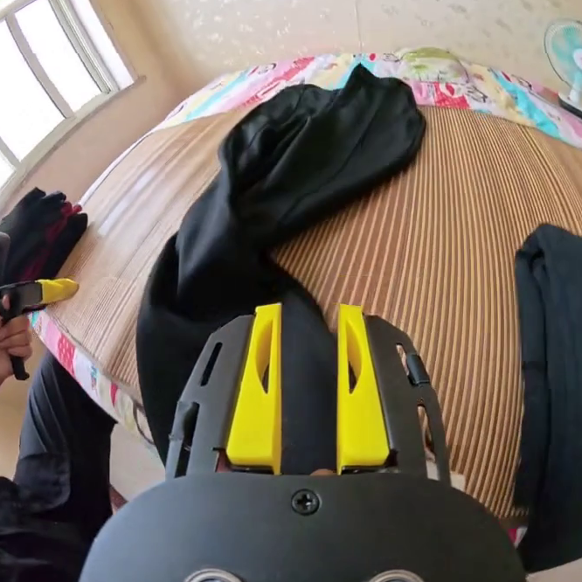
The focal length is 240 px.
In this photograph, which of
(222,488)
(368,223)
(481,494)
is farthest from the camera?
(368,223)

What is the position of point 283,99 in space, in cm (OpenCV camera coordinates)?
(-2.8, -53.2, 56.7)

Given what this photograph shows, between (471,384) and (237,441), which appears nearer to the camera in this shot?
(237,441)

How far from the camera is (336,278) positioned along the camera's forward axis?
26.9 cm

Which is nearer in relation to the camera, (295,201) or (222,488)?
(222,488)

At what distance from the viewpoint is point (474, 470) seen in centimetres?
13.2

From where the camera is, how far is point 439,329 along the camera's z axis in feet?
0.683

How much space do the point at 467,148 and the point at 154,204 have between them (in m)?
0.658

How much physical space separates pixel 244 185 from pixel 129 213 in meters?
0.354

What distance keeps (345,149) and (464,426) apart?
42.9cm

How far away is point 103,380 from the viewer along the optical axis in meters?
0.280

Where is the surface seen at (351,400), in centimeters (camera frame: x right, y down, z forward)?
(1.9, 3.4, 7.0)

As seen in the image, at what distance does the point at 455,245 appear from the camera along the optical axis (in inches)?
9.81

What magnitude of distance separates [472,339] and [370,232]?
172mm

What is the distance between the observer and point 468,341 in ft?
0.637

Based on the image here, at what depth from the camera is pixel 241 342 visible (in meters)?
0.094

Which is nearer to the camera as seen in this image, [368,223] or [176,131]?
[368,223]

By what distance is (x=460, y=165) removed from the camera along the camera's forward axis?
0.322 m

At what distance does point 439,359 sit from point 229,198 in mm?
280

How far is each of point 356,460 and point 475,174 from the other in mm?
441

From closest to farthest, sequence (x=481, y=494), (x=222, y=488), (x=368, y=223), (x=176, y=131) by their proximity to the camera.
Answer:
(x=222, y=488)
(x=481, y=494)
(x=368, y=223)
(x=176, y=131)

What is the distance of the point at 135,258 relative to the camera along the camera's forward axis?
40.7 cm

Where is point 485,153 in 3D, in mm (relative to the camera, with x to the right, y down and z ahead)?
(354, -268, 328)
